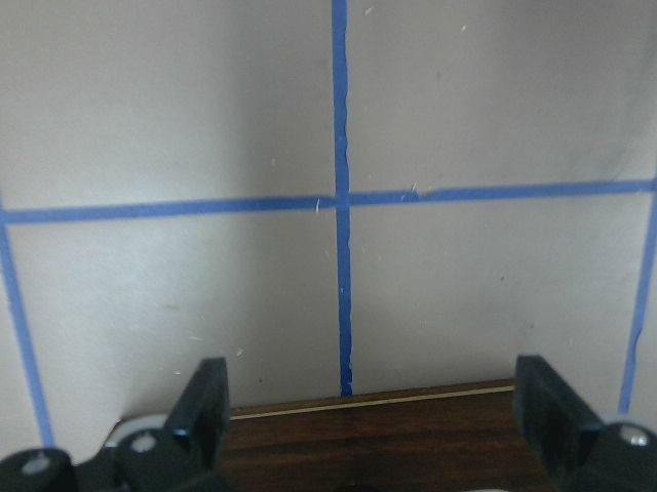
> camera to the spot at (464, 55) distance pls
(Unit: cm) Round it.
About 34 centimeters.
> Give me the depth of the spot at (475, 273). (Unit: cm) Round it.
The camera is 38 centimeters from the spot at (475, 273).
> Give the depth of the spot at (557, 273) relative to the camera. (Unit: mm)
388 millimeters from the camera.
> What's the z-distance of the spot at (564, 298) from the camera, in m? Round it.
0.39 meters.
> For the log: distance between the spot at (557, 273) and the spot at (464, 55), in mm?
Around 187 millimeters, point to point.
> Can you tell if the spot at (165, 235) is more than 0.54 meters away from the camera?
no
